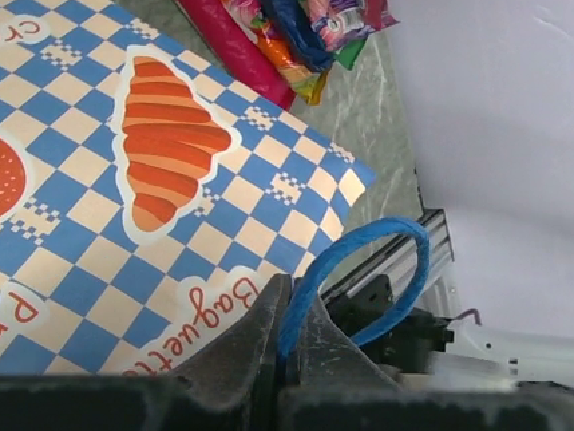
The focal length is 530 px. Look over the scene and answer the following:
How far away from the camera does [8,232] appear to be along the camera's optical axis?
0.513ft

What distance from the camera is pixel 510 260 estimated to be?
0.80m

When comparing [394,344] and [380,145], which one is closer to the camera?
[394,344]

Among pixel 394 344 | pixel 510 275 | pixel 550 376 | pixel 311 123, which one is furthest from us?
pixel 510 275

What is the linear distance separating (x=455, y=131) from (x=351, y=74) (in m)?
0.20

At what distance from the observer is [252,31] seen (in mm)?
478

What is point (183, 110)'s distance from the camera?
0.20 m

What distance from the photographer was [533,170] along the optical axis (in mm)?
714

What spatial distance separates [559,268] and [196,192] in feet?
2.33

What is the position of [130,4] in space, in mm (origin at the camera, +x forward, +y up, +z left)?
(446, 176, 130)

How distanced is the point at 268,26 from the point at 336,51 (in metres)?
0.07

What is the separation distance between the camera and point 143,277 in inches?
6.51

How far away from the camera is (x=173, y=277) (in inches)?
6.69

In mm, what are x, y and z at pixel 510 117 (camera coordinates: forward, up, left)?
(706, 135, -308)

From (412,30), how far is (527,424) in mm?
789

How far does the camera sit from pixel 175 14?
18.85 inches

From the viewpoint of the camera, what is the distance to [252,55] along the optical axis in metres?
0.49

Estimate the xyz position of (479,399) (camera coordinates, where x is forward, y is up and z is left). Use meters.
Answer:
(0.034, -0.012, -0.013)

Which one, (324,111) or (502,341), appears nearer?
(502,341)

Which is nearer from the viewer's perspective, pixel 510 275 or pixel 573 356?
pixel 573 356

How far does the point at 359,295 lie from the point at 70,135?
530 millimetres

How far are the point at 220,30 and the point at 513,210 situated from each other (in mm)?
511

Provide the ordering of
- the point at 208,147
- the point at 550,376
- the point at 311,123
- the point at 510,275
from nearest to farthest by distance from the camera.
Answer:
the point at 208,147 → the point at 550,376 → the point at 311,123 → the point at 510,275
